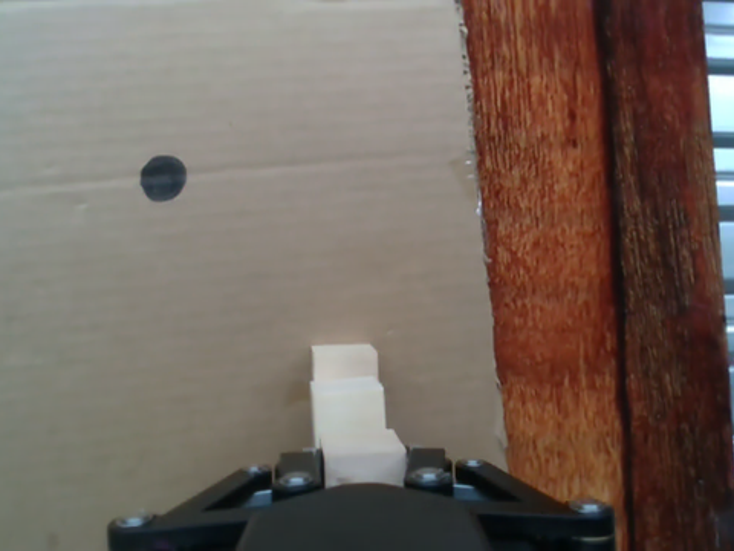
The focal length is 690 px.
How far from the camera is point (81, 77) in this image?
32.8 centimetres

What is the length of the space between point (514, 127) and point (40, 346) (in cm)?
25.8

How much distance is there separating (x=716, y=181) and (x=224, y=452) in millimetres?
296

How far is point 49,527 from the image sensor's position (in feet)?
1.087

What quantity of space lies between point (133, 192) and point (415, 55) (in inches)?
6.06

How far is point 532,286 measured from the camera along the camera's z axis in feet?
1.196

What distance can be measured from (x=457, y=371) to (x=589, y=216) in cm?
10.9

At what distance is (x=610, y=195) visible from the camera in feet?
1.207

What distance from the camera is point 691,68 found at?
14.61 inches

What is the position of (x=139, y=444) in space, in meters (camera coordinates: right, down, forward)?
(-0.109, 0.081, 0.335)

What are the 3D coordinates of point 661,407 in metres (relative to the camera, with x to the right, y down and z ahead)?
(0.160, 0.072, 0.375)

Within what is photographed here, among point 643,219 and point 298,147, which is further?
point 643,219

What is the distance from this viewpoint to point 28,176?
0.326 meters

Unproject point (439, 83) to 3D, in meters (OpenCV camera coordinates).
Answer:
(0.037, -0.097, 0.350)

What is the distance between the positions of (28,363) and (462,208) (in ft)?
0.730

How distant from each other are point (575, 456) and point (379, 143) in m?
0.195

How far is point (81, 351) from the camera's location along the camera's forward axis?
331mm

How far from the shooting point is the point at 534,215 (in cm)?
36.4

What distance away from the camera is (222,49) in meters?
0.335
